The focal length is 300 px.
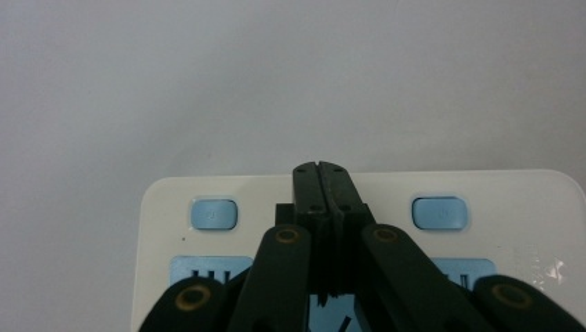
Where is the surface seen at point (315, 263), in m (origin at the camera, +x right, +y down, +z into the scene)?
(0.006, 0.025, 0.076)

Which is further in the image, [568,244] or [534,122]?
[534,122]

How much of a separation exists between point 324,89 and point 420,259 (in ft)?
0.364

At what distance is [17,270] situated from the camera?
15.4 cm

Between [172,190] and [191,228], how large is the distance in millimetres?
18

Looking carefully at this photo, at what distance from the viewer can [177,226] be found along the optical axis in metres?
0.119

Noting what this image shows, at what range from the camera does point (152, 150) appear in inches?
6.27

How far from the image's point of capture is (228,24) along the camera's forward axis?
17.1cm

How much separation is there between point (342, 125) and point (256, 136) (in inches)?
1.73

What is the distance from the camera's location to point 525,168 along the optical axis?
13.7 centimetres

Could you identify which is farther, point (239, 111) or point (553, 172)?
point (239, 111)

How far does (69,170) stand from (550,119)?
9.66 inches

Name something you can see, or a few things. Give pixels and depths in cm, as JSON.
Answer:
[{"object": "power strip", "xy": [513, 194], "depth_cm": 10.9}]

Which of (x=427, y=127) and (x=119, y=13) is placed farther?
(x=119, y=13)

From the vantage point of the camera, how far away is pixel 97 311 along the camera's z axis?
145mm

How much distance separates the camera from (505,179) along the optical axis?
0.362 ft

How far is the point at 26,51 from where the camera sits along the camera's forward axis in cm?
18.3

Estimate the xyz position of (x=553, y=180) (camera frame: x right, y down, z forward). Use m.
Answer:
(0.095, 0.005, 0.109)
